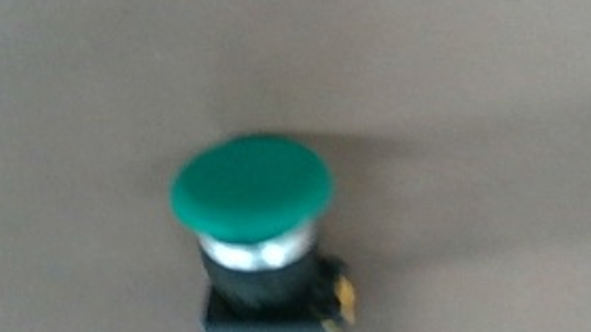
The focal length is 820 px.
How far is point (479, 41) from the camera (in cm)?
18.8
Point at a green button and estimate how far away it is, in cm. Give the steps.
Pixel: (246, 189)
Edges: (177, 216), (322, 162)
Span in pixels = √((322 − 177)² + (216 − 162)²) = 155 px
Real span ≈ 3.6 cm
Depth = focal length × real span / span in pixels = 820 × 3.6 / 155 = 19.0 cm
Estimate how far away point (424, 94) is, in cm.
19.7
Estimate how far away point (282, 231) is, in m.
0.183
